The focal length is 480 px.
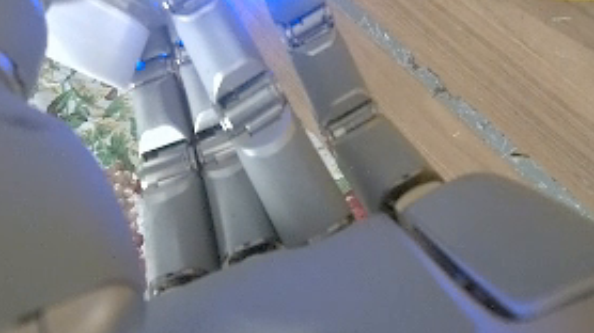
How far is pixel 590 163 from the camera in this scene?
263 mm

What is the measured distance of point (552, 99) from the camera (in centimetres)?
25.6

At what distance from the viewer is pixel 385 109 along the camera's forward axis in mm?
407

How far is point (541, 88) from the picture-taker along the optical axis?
25.7cm

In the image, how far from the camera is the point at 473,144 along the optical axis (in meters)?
0.337

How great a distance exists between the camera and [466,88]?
0.305m

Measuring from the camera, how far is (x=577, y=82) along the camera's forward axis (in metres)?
0.237

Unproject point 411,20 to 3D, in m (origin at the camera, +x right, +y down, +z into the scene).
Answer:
(0.070, -0.085, 0.305)

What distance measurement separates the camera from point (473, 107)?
12.27 inches

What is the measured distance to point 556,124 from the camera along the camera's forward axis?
26.5cm
